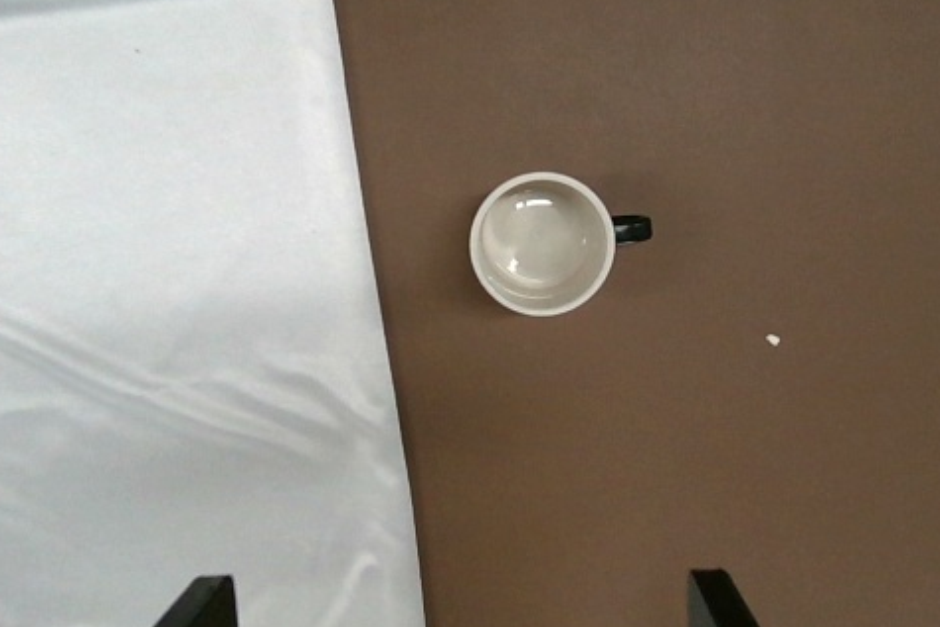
If the gripper moves 10 inches straight forward, do its fingertips overshoot the position level with the small black handle @ x=632, y=228? Return a boolean. -> false
Quick one: left or right to line the gripper up with the small black handle @ x=632, y=228? -> right
Horizontally in the frame, is the cup @ x=543, y=232 to the right or left of the hand? -> right
